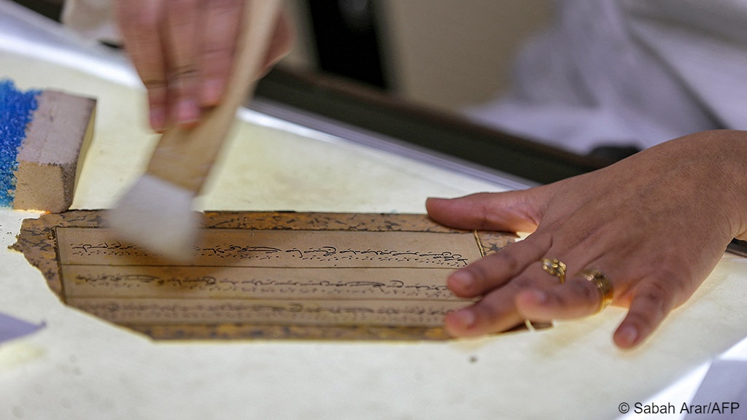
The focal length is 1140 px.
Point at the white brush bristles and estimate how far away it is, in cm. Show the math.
Pixel: (157, 218)
Edges: (122, 197), (195, 240)
Size in the image = sqrt((195 - 122)**2 + (240 - 197)**2) = 85 px
Real size ~ 3.9 cm
Distance from the camera = focal length * real size / size in the image = 1140 * 3.9 / 85 = 52.3 cm
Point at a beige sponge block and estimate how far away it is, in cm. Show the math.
Pixel: (53, 152)
Edges: (35, 208), (71, 95)
Size in the image = sqrt((71 - 35)**2 + (208 - 95)**2) = 119 px
Real size ~ 6.1 cm
Distance from the camera = focal length * real size / size in the image = 1140 * 6.1 / 119 = 58.4 cm
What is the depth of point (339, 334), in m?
0.502
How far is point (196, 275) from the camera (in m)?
0.534
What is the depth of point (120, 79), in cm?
73.7
